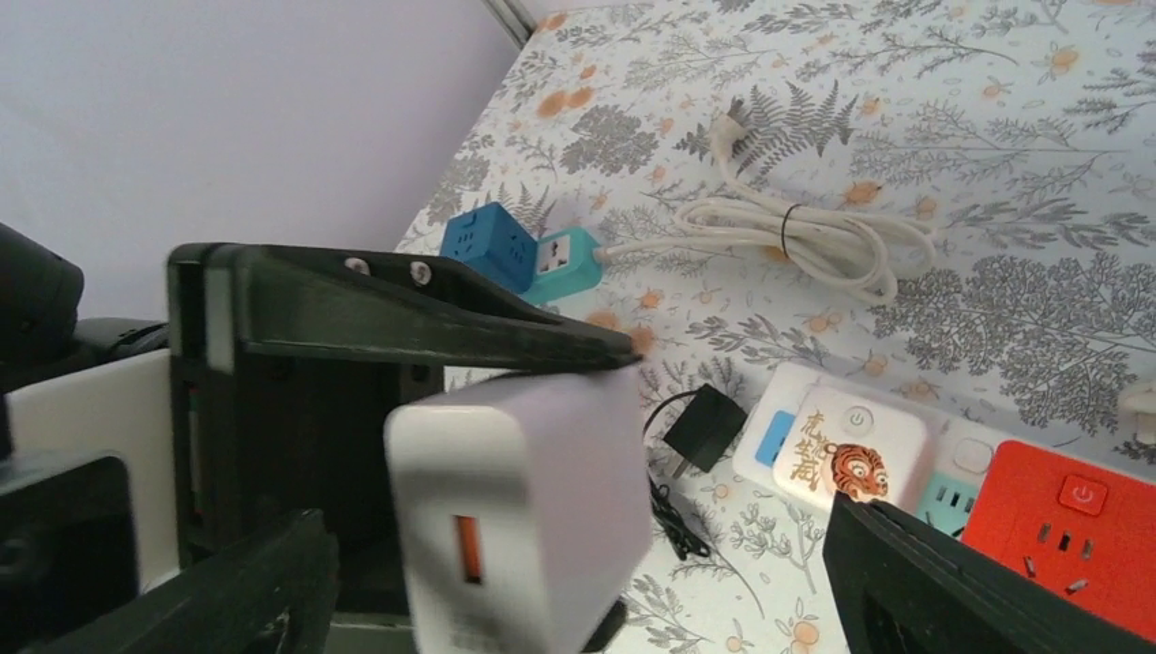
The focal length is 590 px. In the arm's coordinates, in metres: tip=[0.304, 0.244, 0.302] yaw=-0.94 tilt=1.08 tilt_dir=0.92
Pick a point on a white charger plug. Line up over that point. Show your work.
White charger plug: at (515, 455)
Where the gripper would land: (592, 540)
Gap right in the picture ≈ -0.003 m
Gap up in the picture ≈ 0.010 m
Picture right, in the arm's axes = (cos(yaw), sin(yaw)) = (cos(-0.94), sin(-0.94)) = (0.590, -0.808)
Picture up, in the arm's axes = (-sin(yaw), cos(yaw)) = (0.808, 0.590)
Move = gap right * picture right + gap up * picture up = -0.003 * (0.590, -0.808) + 0.010 * (0.808, 0.590) = (0.006, 0.008) m
Target = tip + move = (0.304, 0.244) + (0.006, 0.008) = (0.310, 0.252) m
Length of the move = sqrt(0.006^2 + 0.008^2) = 0.010 m
Lined up already (within 0.02 m)? 0.010 < 0.02, so yes
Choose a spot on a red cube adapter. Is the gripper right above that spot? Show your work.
Red cube adapter: at (1061, 523)
Where the gripper would land: (592, 540)
Gap right in the picture ≈ 0.090 m
Gap up in the picture ≈ 0.036 m
Picture right, in the arm's axes = (cos(yaw), sin(yaw)) = (cos(-0.94), sin(-0.94)) = (0.590, -0.808)
Picture up, in the arm's axes = (-sin(yaw), cos(yaw)) = (0.808, 0.590)
Move = gap right * picture right + gap up * picture up = 0.090 * (0.590, -0.808) + 0.036 * (0.808, 0.590) = (0.082, -0.051) m
Target = tip + move = (0.304, 0.244) + (0.082, -0.051) = (0.386, 0.193) m
Length of the move = sqrt(0.082^2 + (-0.051)^2) = 0.097 m
Lined up (within 0.02 m)? 0.097 >= 0.02, so no
